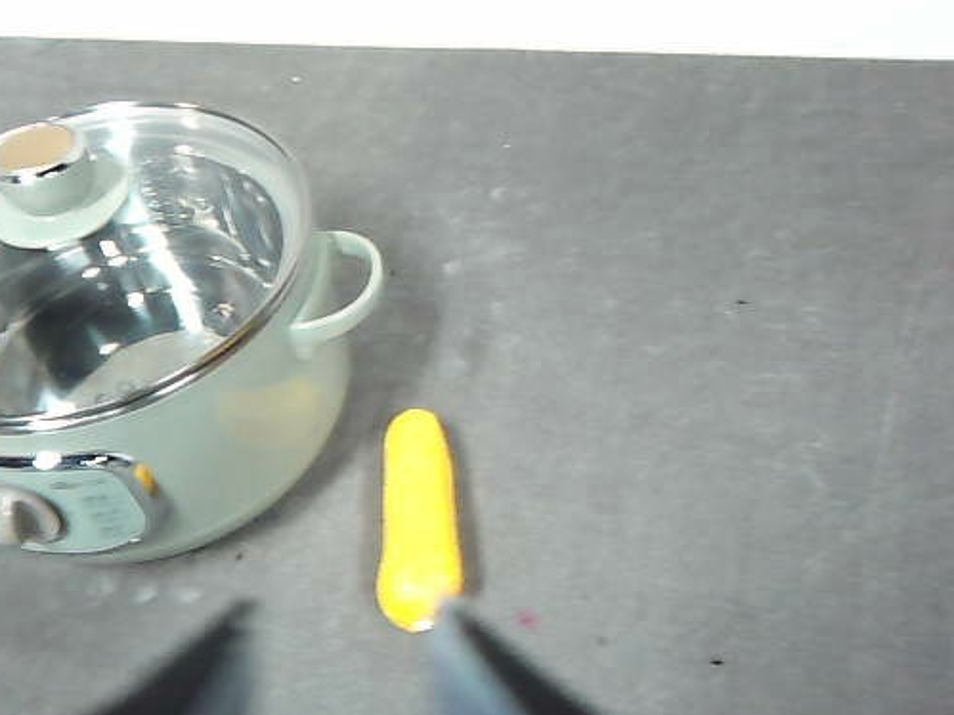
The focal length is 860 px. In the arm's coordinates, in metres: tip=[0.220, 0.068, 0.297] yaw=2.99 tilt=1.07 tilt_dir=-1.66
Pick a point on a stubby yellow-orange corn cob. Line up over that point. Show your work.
Stubby yellow-orange corn cob: at (421, 515)
Spot straight below the gripper: below the picture
Gap right in the picture ~ 0.008 m
Gap up in the picture ~ 0.188 m
Picture right, in the arm's axes = (cos(yaw), sin(yaw)) = (cos(2.99), sin(2.99)) = (-0.989, 0.151)
Picture up, in the arm's axes = (-sin(yaw), cos(yaw)) = (-0.151, -0.989)
Move = gap right * picture right + gap up * picture up = 0.008 * (-0.989, 0.151) + 0.188 * (-0.151, -0.989) = (-0.036, -0.185) m
Target = tip + move = (0.220, 0.068) + (-0.036, -0.185) = (0.184, -0.117) m
Length of the move = sqrt((-0.036)**2 + (-0.185)**2) = 0.188 m
Already lined up (within 0.02 m)? 0.188 >= 0.02, so no
